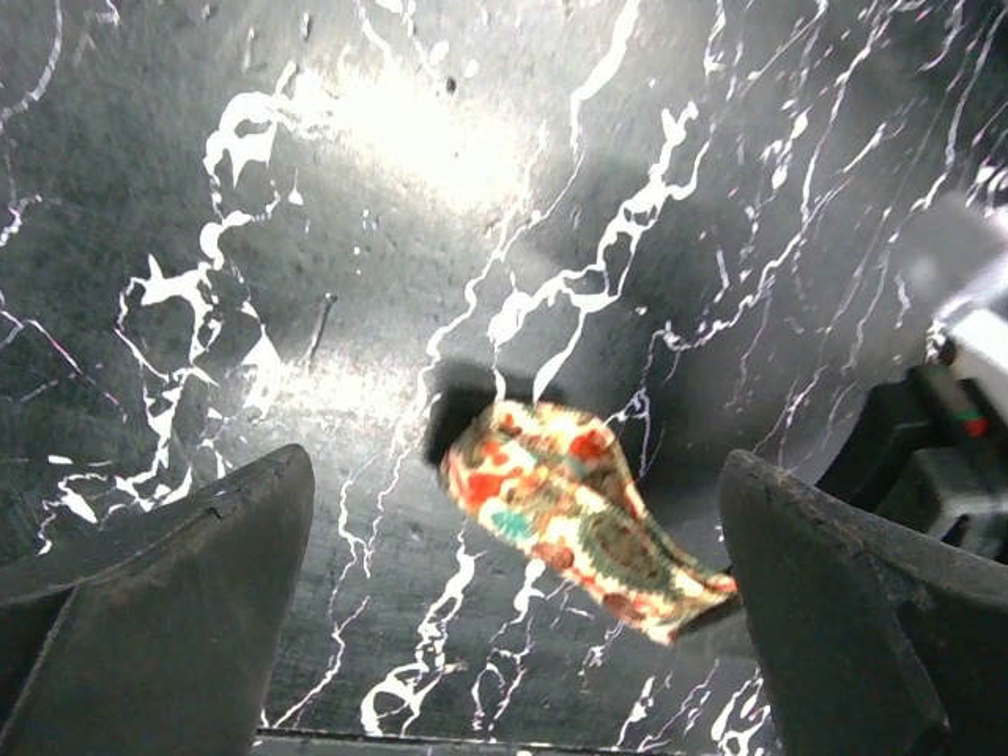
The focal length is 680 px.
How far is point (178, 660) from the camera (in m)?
0.092
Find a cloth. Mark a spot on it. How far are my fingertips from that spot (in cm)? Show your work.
Where the fingertips would meet: pixel (513, 465), depth ≈ 14.9 cm
Cloth: pixel (534, 471), depth ≈ 24.6 cm
Ahead = object depth - fingertip depth = 24.6 - 14.9 = 9.7 cm
Right of the fingertips ≈ 0.6 cm
Down from the fingertips ≈ 1.4 cm
Total distance = √(ahead² + right² + down²) = √(9.7² + 0.6² + 1.4²) = 9.8 cm
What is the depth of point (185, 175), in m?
0.198
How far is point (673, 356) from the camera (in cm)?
28.9
